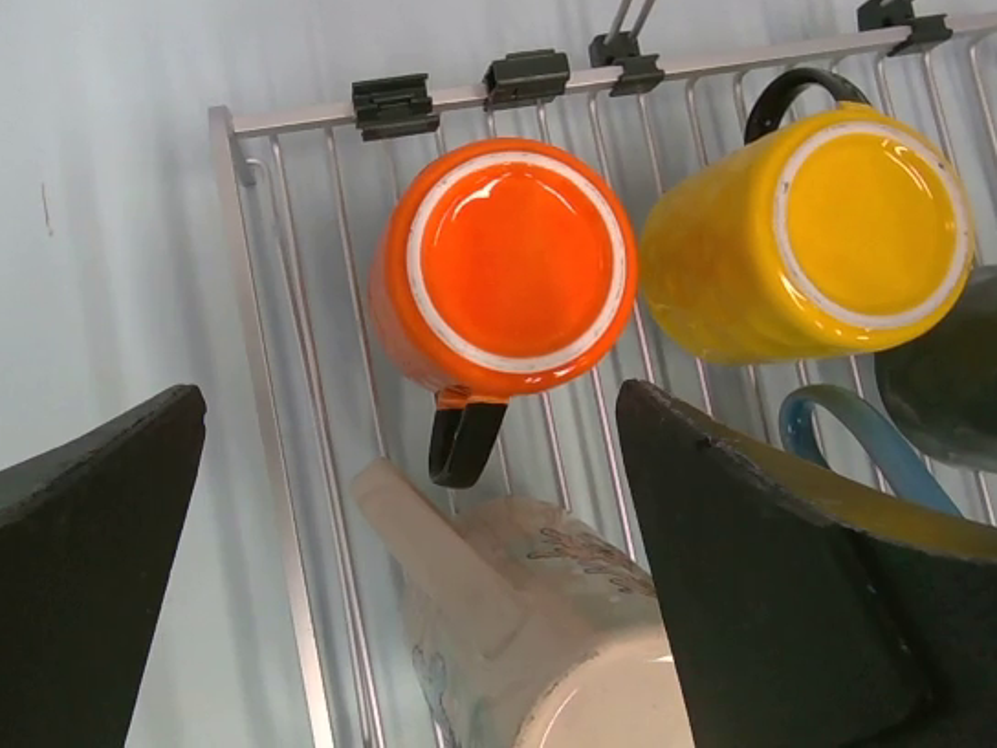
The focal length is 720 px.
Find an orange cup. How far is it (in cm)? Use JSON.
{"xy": [506, 263], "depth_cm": 22.5}
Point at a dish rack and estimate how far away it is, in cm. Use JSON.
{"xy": [310, 193], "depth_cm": 34.6}
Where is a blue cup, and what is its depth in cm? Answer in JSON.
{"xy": [913, 483], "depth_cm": 23.7}
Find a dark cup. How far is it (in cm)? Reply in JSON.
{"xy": [937, 380], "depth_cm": 28.9}
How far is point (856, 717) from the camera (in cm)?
7.2
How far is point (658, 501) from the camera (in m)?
0.125
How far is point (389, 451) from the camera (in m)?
0.337
